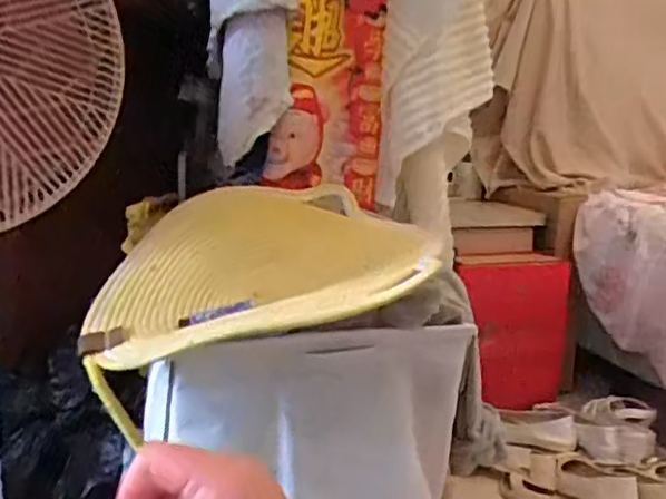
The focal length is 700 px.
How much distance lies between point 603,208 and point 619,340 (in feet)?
0.907

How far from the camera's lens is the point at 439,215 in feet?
3.726

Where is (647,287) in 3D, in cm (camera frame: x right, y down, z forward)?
(59.5, 7.3, 131.4)

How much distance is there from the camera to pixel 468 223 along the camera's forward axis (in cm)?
154.5

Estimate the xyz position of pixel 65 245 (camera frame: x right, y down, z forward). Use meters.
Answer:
(-0.402, -0.006, 1.043)

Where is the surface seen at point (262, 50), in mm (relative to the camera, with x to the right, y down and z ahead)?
(-87, -246, 860)

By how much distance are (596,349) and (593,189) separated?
373 mm

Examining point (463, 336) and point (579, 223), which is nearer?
point (463, 336)

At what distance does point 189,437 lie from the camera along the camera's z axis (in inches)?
28.98

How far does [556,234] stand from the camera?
5.305ft

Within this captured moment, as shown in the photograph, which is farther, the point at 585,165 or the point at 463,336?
the point at 585,165

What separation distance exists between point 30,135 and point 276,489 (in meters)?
0.498

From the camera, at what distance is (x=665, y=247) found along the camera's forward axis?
1295 mm

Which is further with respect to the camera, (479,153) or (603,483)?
(479,153)

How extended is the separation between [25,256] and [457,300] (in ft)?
2.049

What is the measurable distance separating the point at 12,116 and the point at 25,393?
0.495 metres

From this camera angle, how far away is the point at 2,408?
3.272ft

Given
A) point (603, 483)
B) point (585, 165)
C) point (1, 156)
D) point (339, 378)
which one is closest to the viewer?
point (1, 156)

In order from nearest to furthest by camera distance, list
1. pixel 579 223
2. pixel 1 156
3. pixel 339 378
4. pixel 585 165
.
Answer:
pixel 1 156 → pixel 339 378 → pixel 579 223 → pixel 585 165

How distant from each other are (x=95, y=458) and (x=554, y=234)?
3.659ft

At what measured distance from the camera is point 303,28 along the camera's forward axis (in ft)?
3.081

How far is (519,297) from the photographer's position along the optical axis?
1.490m

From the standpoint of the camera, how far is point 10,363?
1.003 meters
